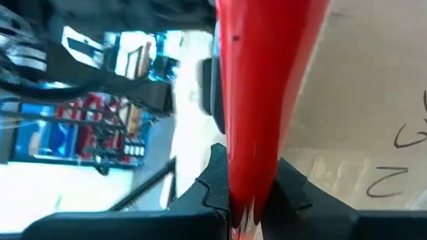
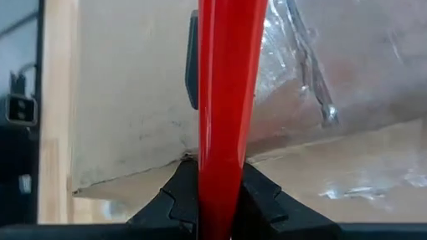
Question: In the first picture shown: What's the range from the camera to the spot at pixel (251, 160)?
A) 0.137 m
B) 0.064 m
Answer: B

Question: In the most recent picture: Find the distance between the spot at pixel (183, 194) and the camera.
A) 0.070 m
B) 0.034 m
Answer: A

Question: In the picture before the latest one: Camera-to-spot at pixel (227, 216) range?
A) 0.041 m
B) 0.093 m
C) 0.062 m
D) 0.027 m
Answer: C

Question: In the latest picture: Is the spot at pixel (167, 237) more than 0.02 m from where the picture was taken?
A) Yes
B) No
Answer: A

